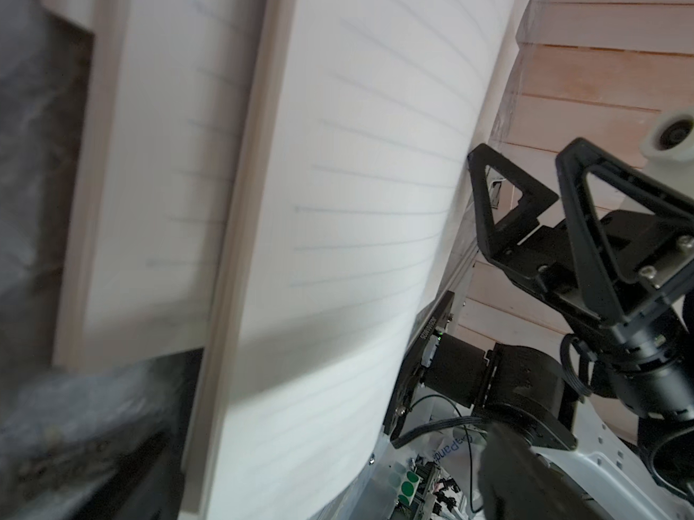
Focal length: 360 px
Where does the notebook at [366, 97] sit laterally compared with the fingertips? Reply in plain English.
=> 0.8 cm right or so.
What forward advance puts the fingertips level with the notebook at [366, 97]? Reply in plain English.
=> About 2.8 cm, forward only.
